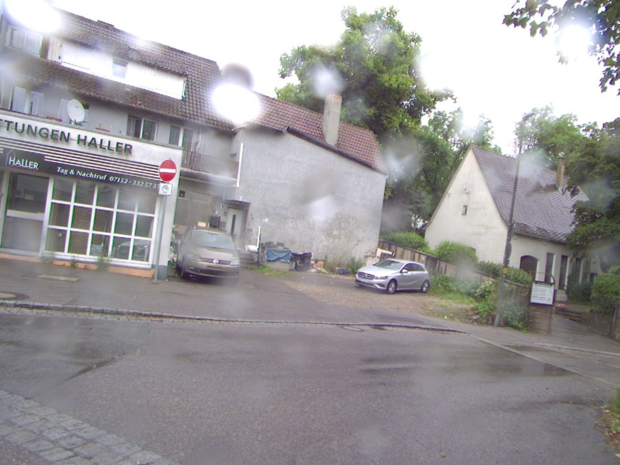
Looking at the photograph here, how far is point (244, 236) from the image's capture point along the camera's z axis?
25.5 meters

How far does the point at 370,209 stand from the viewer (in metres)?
27.8

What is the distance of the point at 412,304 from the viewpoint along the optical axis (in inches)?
683

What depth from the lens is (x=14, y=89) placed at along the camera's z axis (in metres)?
21.7

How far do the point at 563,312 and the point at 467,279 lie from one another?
6635mm

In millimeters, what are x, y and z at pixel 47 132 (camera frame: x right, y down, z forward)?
(-7121, -2613, 13268)

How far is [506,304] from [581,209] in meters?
13.6

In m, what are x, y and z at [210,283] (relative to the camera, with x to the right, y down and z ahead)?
(-3.21, 1.60, 15.12)

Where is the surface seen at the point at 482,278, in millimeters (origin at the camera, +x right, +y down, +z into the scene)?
(8041, 2060, 20428)

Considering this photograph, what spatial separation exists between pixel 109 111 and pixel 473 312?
19116mm

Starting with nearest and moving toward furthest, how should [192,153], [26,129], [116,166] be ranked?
[26,129]
[116,166]
[192,153]

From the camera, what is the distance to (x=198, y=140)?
24.8m

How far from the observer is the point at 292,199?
85.0 ft

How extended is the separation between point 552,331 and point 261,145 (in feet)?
55.5

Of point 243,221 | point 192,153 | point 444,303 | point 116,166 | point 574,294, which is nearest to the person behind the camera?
point 116,166

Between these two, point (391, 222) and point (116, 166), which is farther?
point (391, 222)

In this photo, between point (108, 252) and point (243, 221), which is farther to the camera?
point (243, 221)

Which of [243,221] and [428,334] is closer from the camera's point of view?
[428,334]

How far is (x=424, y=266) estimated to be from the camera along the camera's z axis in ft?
69.8

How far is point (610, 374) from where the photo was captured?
9617 millimetres

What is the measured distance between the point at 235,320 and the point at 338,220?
18.0 m

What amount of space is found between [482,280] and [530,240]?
11.1 m

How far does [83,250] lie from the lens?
539 inches
